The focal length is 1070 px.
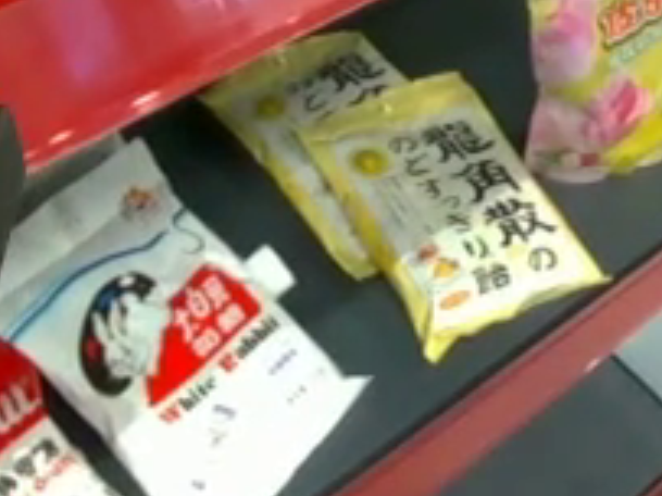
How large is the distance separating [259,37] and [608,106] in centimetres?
47.3

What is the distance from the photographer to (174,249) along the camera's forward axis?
2.091ft

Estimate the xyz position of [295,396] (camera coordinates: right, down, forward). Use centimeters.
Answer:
(-1.9, 8.5, 61.8)

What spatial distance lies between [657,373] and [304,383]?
707 mm

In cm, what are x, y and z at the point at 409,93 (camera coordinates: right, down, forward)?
(5.7, -10.9, 75.5)

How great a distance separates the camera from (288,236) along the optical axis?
70.3 centimetres

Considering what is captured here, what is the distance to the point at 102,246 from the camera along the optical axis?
2.085 ft

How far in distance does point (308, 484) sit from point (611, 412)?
546 millimetres

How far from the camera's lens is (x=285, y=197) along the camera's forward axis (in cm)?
72.0

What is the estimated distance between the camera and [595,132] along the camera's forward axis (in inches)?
27.79

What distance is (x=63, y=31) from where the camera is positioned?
0.236 meters

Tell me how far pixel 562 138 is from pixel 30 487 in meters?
0.395

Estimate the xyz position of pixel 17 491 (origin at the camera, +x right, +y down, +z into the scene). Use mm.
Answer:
(-160, 125, 563)

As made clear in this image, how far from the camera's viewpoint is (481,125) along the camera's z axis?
739mm

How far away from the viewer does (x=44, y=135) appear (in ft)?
0.792

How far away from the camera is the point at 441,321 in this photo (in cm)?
65.0

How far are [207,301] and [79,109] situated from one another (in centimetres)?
38.5

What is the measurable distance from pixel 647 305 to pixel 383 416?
21.2cm
